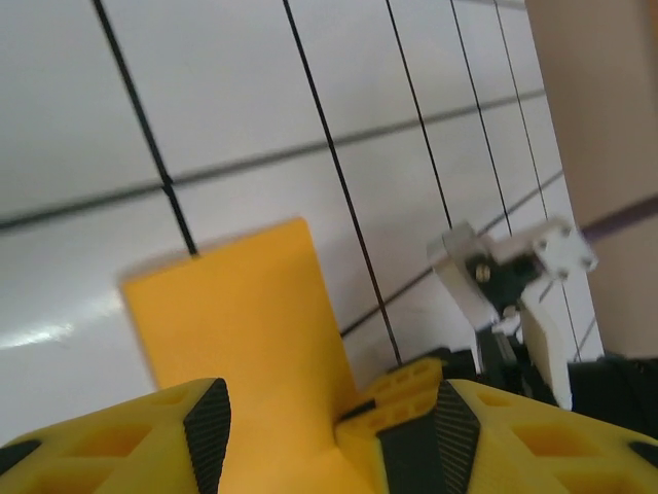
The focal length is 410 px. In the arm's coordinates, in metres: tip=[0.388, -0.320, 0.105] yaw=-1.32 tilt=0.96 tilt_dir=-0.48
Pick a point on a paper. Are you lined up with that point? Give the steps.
Paper: at (238, 329)
Where the gripper would land if lowered vertically: (173, 369)
Error right in the picture ~ 0.028 m
Error up in the picture ~ 0.014 m
Picture right, in the arm's axes = (cos(yaw), sin(yaw)) = (cos(-1.32), sin(-1.32)) = (0.248, -0.969)
Picture up, in the arm's axes = (-sin(yaw), cos(yaw)) = (0.969, 0.248)
Move = error right * picture right + error up * picture up = 0.028 * (0.248, -0.969) + 0.014 * (0.969, 0.248) = (0.021, -0.024) m
Goal = tip + move = (0.388, -0.320) + (0.021, -0.024) = (0.409, -0.344) m
Distance to move = sqrt(0.021**2 + (-0.024)**2) = 0.032 m
Lined up (within 0.02 m)? 0.032 >= 0.02, so no
